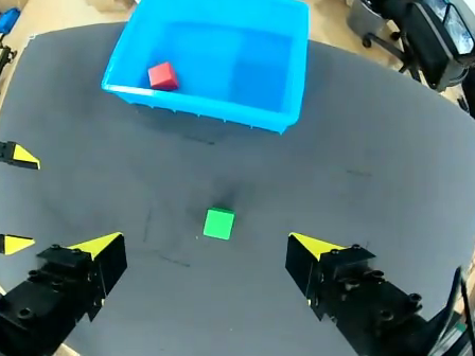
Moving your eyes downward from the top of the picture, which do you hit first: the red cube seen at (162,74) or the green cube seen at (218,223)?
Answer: the red cube
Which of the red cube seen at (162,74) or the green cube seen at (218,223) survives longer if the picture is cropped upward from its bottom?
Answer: the red cube
